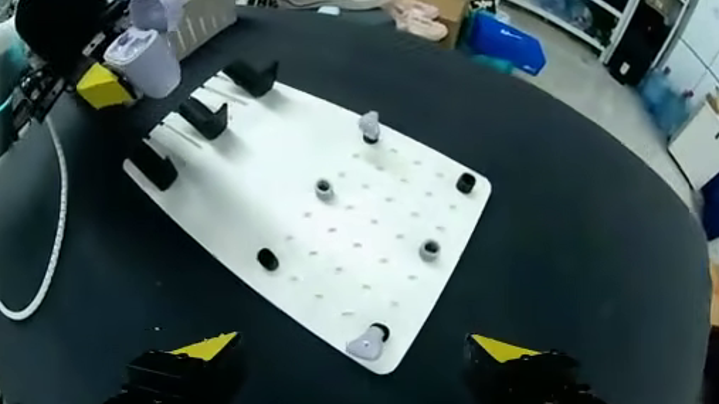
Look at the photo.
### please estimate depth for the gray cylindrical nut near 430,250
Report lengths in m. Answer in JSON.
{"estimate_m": 0.183}

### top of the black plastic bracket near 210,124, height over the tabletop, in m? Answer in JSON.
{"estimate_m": 0.042}

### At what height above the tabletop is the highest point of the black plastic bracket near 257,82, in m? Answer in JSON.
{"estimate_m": 0.039}

